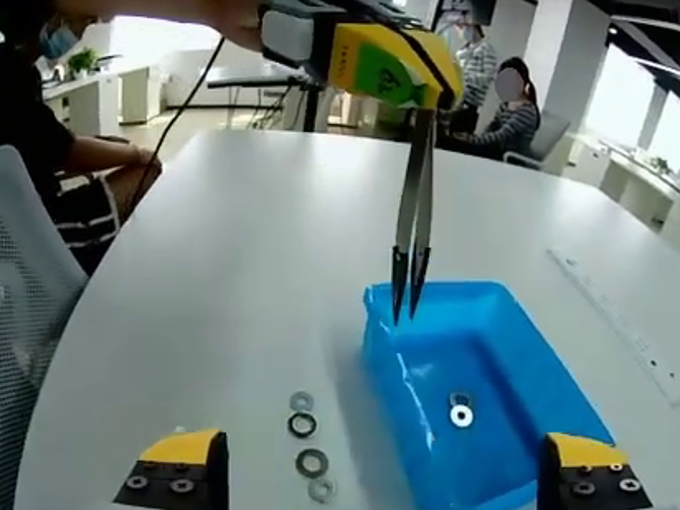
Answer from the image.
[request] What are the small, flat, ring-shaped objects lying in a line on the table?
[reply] They appear to be washers.
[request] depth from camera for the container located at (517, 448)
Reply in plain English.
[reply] Somewhere near 18.9cm.
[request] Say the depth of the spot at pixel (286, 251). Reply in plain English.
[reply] Maybe 35.5cm.
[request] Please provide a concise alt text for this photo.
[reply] A yellow and black robotic tool with slender prongs hangs above a blue tray on a white office table, with small metal rings nearby and people seated in the background.
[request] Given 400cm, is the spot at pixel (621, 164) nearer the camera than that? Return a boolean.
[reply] true
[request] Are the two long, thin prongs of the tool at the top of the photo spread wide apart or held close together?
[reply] The two prongs are held close together.
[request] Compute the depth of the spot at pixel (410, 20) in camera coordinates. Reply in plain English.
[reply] I'd say 13.7cm.
